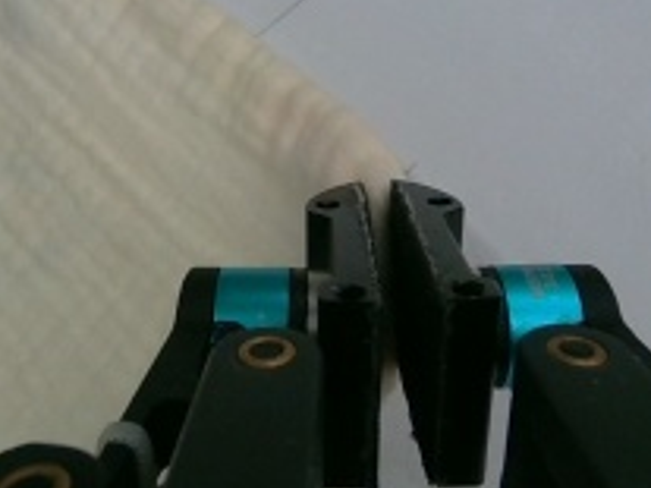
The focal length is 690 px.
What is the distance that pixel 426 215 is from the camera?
0.097 m

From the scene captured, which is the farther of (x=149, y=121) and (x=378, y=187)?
(x=149, y=121)

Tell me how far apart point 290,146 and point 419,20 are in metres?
0.050

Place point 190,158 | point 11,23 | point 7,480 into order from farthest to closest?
point 11,23, point 190,158, point 7,480

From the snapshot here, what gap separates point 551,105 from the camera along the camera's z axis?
0.153 metres

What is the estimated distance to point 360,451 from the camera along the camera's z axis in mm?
82

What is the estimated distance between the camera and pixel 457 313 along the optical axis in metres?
0.078

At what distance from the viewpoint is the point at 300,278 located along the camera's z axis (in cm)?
8.9

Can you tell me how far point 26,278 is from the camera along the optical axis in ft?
0.495

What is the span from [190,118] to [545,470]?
4.65 inches

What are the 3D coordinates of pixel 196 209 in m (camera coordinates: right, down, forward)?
(-0.028, -0.008, 0.147)

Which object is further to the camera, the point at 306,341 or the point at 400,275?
the point at 400,275

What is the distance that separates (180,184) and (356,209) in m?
0.063

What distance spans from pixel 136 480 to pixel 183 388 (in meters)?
0.012

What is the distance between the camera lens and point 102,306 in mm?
146

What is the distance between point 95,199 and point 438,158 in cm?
7.9

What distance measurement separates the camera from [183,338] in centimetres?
8.2

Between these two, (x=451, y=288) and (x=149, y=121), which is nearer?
(x=451, y=288)

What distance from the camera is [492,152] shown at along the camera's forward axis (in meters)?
0.150

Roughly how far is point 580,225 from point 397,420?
5.8 centimetres

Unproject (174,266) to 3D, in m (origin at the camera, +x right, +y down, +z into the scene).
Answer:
(-0.032, 0.005, 0.143)

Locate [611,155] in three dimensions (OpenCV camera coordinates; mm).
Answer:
(61, -19, 147)

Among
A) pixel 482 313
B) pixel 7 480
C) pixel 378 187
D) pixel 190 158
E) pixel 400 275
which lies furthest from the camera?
pixel 190 158
